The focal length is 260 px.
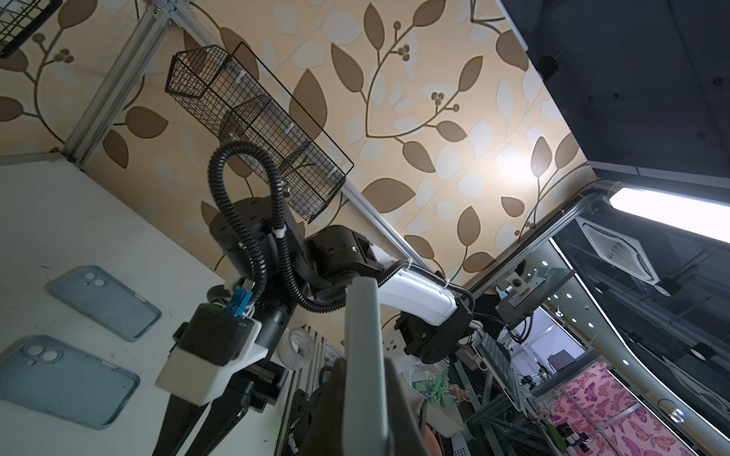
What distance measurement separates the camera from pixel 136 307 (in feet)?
1.577

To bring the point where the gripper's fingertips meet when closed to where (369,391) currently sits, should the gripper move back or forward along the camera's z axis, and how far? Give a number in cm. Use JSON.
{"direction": "back", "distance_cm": 2.6}

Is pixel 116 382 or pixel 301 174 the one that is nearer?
pixel 116 382

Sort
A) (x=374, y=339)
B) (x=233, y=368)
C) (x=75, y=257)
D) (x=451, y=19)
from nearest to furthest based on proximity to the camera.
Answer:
(x=374, y=339), (x=233, y=368), (x=75, y=257), (x=451, y=19)

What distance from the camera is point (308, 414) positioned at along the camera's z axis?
0.560 metres

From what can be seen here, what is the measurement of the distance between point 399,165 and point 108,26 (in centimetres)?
65.5

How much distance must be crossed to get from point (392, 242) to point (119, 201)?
0.689m

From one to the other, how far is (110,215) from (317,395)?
59.6 cm

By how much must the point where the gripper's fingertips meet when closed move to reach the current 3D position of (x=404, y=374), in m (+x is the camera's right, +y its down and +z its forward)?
(0.140, 0.421, 0.781)

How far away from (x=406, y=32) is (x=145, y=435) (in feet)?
2.822

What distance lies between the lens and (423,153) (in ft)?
2.222

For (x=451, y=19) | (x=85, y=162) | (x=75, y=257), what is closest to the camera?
(x=75, y=257)

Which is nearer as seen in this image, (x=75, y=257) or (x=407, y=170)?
(x=75, y=257)

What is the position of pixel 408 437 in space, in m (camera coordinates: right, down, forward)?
(0.011, 0.047, 0.060)

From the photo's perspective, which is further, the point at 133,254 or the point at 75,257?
the point at 133,254

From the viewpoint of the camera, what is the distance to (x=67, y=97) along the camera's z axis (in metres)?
0.524

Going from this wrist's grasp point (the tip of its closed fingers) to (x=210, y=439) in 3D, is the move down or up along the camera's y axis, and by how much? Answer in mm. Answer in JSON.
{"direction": "down", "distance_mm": 100}

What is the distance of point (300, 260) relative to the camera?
25.9cm

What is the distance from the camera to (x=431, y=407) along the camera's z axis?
2.841ft

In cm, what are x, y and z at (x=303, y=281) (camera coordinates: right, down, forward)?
(-6.6, 5.4, 27.9)

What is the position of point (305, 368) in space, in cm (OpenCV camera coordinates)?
(-16.1, 35.8, 69.6)

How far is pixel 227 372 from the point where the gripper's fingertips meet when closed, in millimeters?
105

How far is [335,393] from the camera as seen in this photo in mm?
73

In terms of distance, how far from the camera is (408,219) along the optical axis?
732mm

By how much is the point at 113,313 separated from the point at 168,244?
21.5cm

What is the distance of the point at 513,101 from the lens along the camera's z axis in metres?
0.649

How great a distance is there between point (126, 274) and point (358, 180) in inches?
21.21
